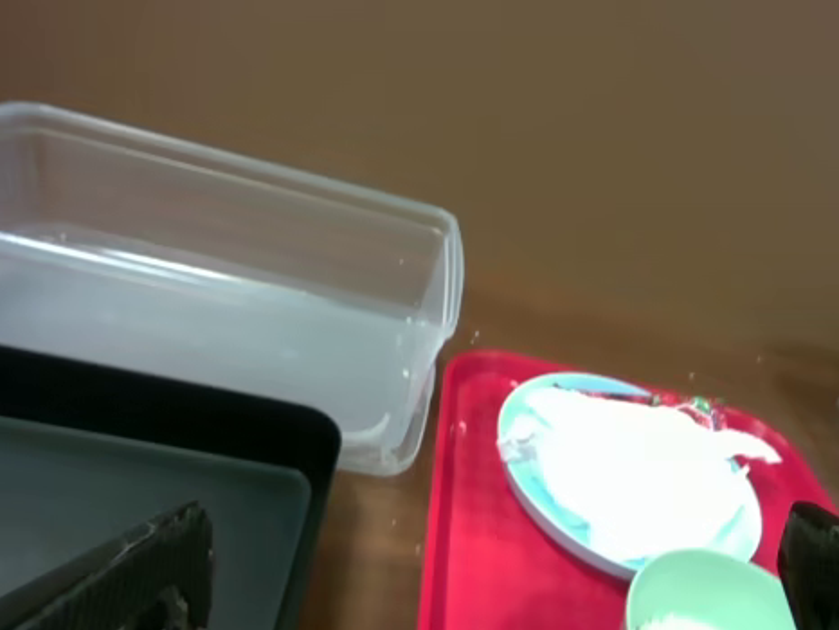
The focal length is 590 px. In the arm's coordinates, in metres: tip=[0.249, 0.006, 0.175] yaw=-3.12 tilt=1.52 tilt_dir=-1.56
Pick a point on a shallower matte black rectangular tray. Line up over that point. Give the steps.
Shallower matte black rectangular tray: at (74, 447)
Spot straight below the gripper: below the picture
Offset right in the picture ≈ -0.175 m
Offset up in the picture ≈ 0.163 m
Picture right, in the arm's axes = (cos(yaw), sin(yaw)) = (cos(-3.12), sin(-3.12)) = (-1.000, -0.022)
Picture up, in the arm's axes = (-sin(yaw), cos(yaw)) = (0.022, -1.000)
Move = offset right × picture right + offset up × picture up = -0.175 × (-1.000, -0.022) + 0.163 × (0.022, -1.000) = (0.179, -0.159) m
Goal = tip + move = (0.249, 0.006) + (0.179, -0.159) = (0.428, -0.153) m
Length of the move = √(0.179² + (-0.159)²) = 0.239 m
Already lined up (within 0.02 m)? 0.239 ≥ 0.02, so no
